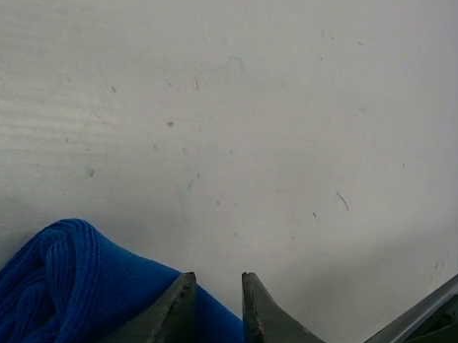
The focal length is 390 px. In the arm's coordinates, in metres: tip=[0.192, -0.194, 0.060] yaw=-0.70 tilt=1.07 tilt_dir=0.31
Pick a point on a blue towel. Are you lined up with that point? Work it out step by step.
Blue towel: at (72, 285)
Going straight down, the gripper lands at: (144, 263)
Gap right in the image ≈ -0.047 m
Gap up in the image ≈ 0.000 m
Image right, in the arm's axes = (cos(yaw), sin(yaw)) = (cos(-0.70), sin(-0.70)) = (0.765, -0.644)
Image up, in the arm's axes = (-sin(yaw), cos(yaw)) = (0.644, 0.765)
Move = gap right * image right + gap up * image up = -0.047 * (0.765, -0.644) + 0.000 * (0.644, 0.765) = (-0.036, 0.030) m
Goal = tip + move = (0.192, -0.194) + (-0.036, 0.030) = (0.156, -0.164) m
Length of the move = sqrt((-0.036)^2 + 0.030^2) = 0.047 m
Lined up (within 0.02 m)? 0.047 >= 0.02, so no
